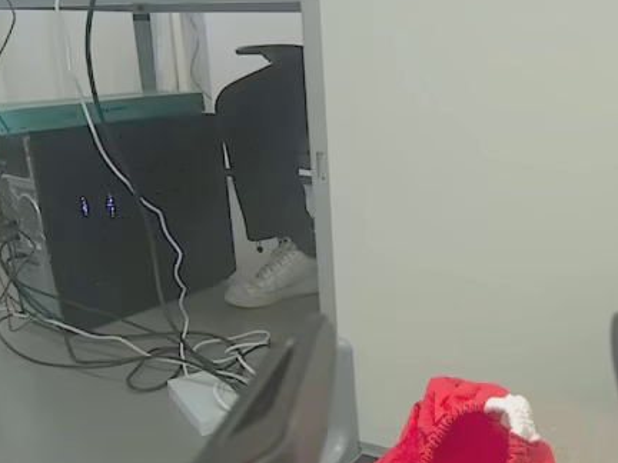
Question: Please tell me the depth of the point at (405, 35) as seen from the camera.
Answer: 33.3 inches

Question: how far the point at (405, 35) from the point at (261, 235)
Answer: 43.2 inches

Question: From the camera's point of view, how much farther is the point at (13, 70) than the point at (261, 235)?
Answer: 36.0 inches

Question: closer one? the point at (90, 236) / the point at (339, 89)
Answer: the point at (339, 89)

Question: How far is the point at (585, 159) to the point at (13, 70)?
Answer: 97.7 inches

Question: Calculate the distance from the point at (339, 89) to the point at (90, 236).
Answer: 41.4 inches

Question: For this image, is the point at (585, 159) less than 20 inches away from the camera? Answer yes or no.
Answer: no

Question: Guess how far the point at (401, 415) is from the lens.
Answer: 39.0 inches

